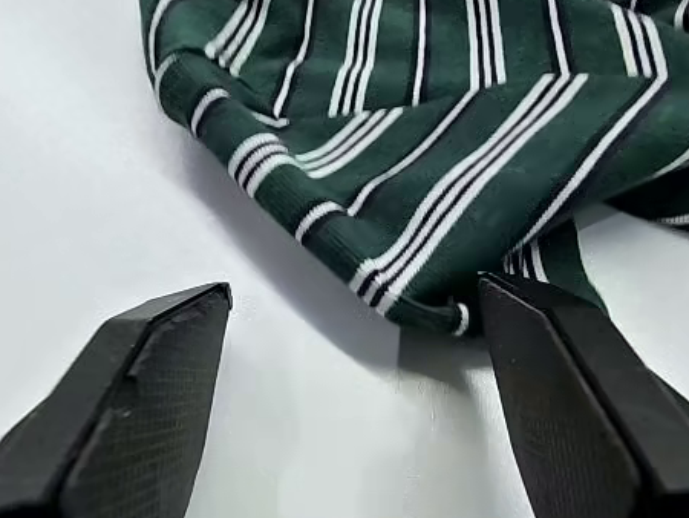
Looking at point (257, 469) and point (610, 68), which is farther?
point (610, 68)

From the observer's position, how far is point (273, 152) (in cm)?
10.9

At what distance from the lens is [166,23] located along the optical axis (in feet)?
0.45

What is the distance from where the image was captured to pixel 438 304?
0.10m

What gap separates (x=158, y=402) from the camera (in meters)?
0.07

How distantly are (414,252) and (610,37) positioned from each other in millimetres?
97

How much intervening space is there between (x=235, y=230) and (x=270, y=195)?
0.03 meters

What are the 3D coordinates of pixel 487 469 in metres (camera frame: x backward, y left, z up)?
(-0.104, -0.032, -0.047)

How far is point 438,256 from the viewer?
0.338 ft

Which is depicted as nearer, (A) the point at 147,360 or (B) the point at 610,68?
(A) the point at 147,360

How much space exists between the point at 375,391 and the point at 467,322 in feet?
0.09

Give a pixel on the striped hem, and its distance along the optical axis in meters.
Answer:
(418, 302), 0.100 meters

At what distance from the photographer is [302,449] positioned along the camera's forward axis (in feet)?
0.34

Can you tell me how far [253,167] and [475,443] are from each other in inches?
3.24

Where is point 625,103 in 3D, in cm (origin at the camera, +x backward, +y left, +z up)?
(-12.7, -7.3, 4.1)

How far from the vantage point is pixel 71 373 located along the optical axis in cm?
6.0

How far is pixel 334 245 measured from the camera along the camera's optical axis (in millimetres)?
103

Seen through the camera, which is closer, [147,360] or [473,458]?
[147,360]
